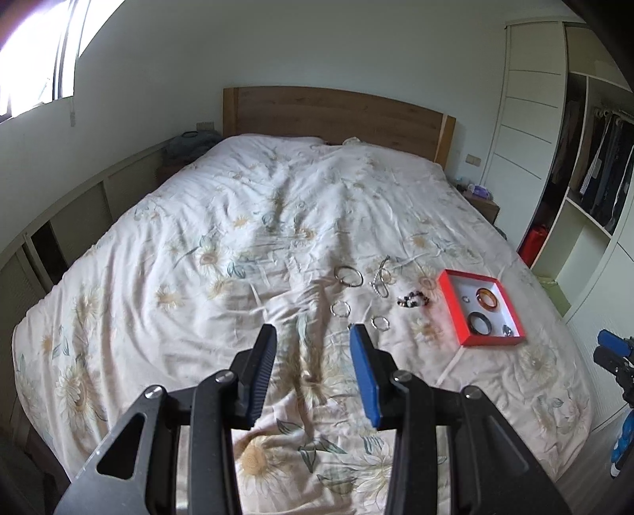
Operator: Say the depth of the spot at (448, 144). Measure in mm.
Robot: 1619 millimeters.
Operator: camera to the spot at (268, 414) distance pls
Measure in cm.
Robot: 28.4 centimeters.
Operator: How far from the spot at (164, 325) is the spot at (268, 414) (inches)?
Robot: 10.1 inches.
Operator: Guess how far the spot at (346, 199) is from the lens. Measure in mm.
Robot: 914 millimeters.
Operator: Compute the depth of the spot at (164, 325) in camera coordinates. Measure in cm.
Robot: 38.5 centimeters.
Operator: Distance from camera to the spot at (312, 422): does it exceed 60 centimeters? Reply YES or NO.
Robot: NO.
